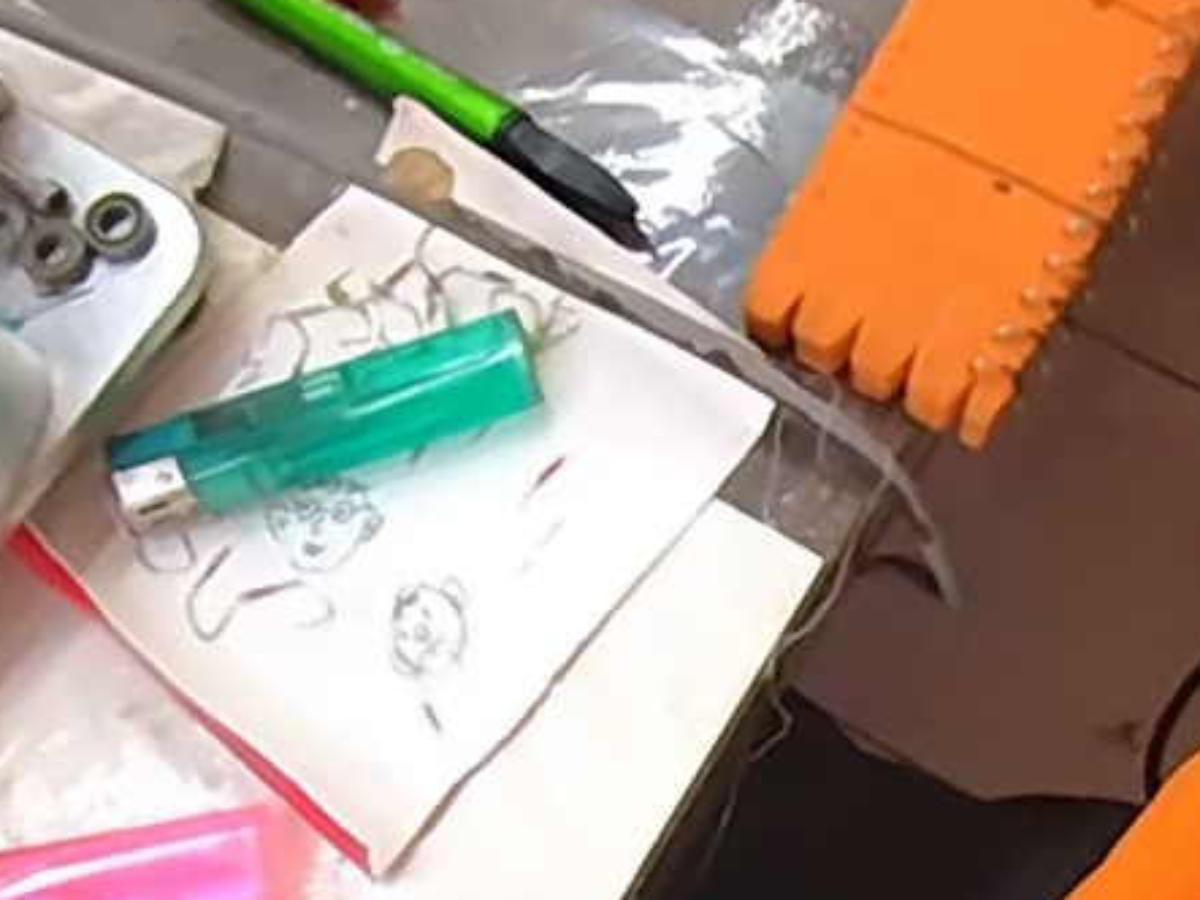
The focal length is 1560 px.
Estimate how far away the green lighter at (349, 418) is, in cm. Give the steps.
Endpoints: (114, 493), (534, 356)
Real size: about 8.1 cm
Apparent size = sqrt((534 - 114)^2 + (493 - 356)^2) = 442 px
Distance = focal length * real size / apparent size = 1560 * 8.1 / 442 = 28.6 cm
